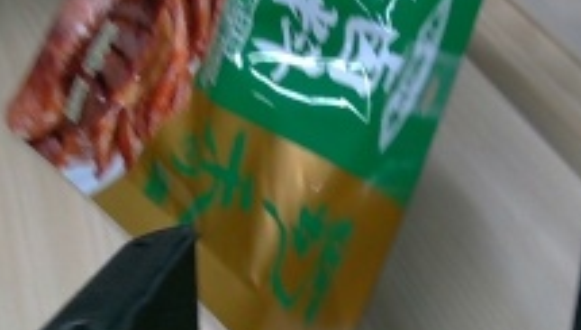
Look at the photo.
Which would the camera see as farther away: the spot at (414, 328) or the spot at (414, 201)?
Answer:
spot at (414, 201)
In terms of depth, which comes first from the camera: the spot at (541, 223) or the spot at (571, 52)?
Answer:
spot at (541, 223)
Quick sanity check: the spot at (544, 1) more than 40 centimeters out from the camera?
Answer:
No
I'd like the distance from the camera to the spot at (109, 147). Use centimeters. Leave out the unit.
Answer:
24.1
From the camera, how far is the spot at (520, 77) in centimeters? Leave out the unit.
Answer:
21.8
